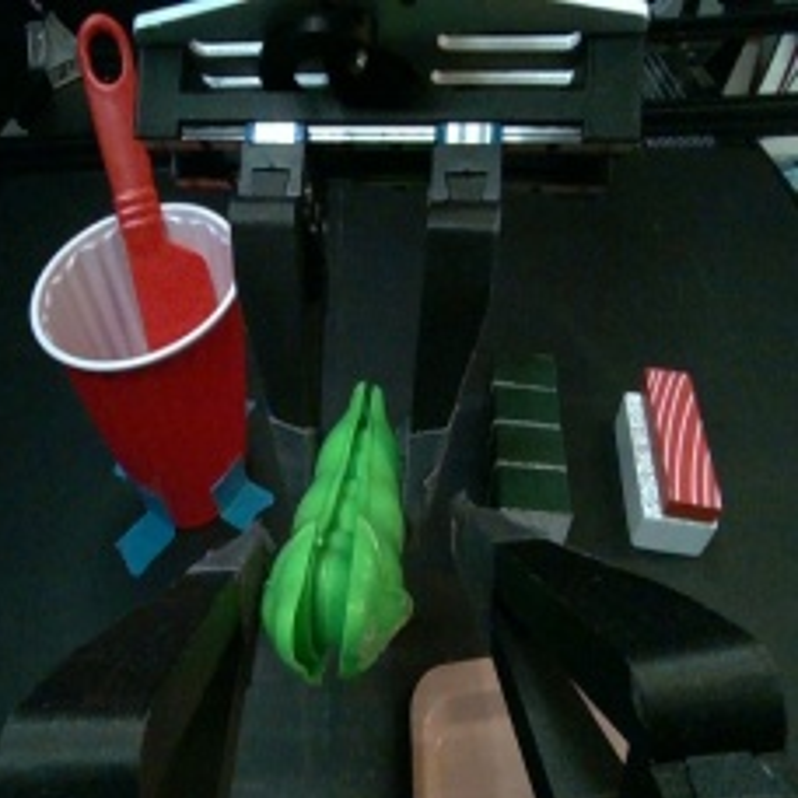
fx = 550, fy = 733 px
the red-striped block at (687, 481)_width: 3 centimetres
